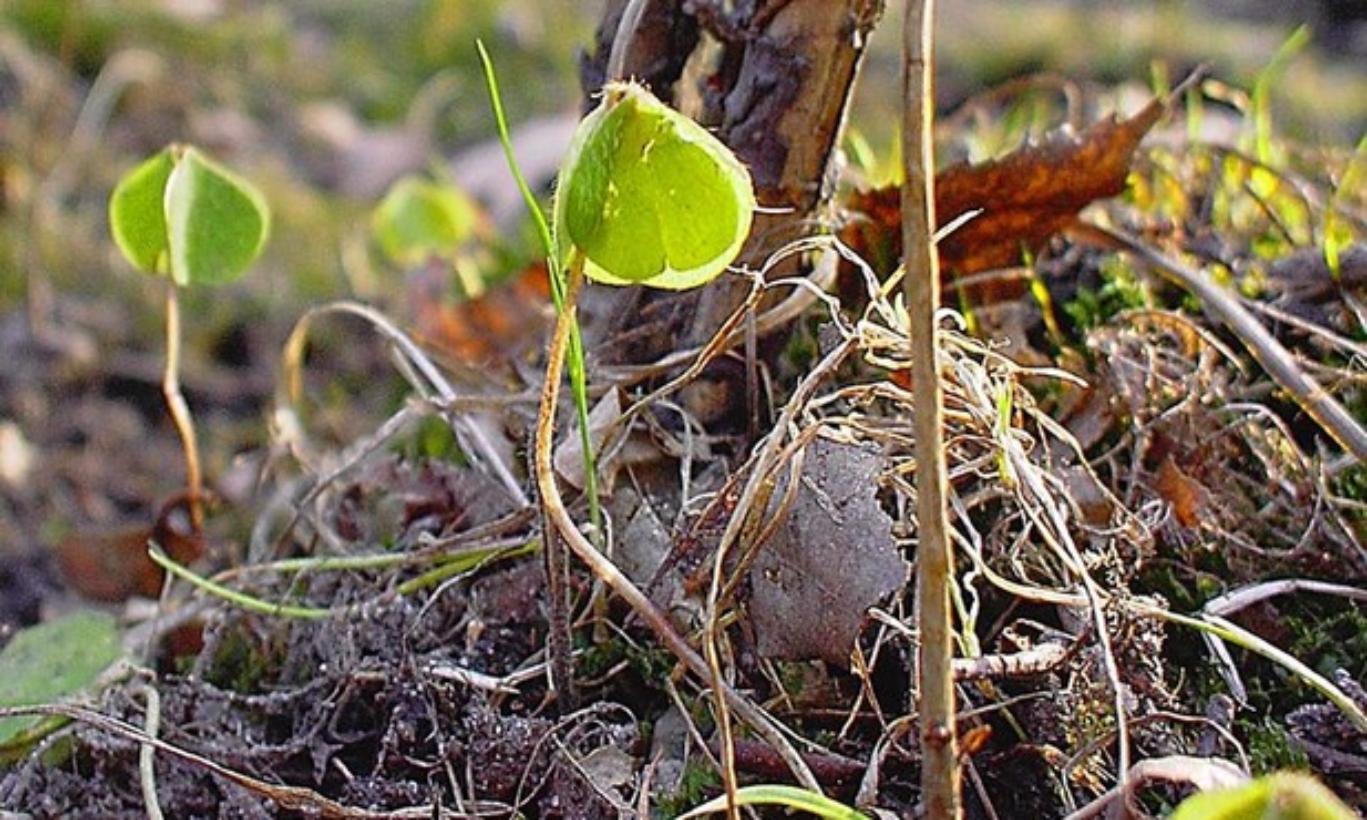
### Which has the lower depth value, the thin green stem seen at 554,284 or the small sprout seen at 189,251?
The thin green stem

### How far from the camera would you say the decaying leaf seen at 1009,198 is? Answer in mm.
292 millimeters

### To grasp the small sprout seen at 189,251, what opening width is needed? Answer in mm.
18 millimeters

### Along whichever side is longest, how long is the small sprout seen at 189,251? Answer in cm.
5.0 centimeters

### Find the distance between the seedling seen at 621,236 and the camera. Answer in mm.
221 millimeters

